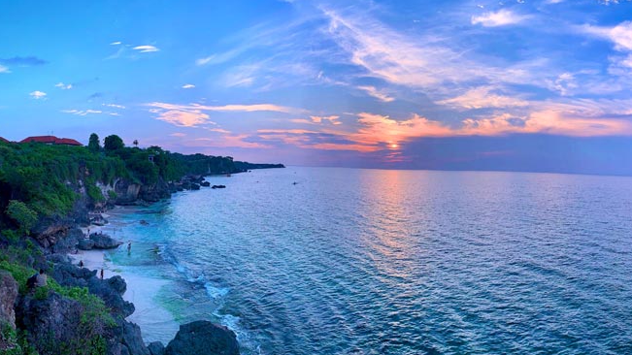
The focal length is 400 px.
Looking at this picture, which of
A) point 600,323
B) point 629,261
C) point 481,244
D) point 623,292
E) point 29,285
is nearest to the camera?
point 29,285

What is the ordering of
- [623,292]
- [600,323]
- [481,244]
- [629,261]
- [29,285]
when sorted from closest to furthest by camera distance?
[29,285] < [600,323] < [623,292] < [629,261] < [481,244]

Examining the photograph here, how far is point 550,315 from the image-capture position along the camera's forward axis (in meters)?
36.1

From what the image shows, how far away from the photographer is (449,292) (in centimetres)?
4322

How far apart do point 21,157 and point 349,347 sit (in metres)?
66.4

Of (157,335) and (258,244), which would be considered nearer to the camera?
(157,335)

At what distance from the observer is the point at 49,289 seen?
20.8 meters

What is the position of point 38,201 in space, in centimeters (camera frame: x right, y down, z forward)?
(-3771, 331, 5625)

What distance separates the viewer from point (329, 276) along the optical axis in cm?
5016

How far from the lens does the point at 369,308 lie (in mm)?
39766

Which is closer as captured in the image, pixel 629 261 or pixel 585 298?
pixel 585 298

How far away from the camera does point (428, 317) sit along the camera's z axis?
3722 centimetres

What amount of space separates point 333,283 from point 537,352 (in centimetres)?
2312

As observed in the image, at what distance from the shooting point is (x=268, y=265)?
5627 cm

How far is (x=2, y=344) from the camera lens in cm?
1595

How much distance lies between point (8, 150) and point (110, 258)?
1128 inches

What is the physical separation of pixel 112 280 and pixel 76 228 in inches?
1198

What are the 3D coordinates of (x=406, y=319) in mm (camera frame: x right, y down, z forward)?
(8561, 13436, 36982)

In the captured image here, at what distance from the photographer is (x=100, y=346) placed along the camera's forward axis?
2063 cm

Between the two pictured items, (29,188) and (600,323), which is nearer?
(600,323)

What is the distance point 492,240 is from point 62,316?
6560 centimetres

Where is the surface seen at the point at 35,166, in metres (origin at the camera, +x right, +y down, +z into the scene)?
(-47.78, -1.82, 70.67)

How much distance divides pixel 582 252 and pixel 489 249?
13.0 meters
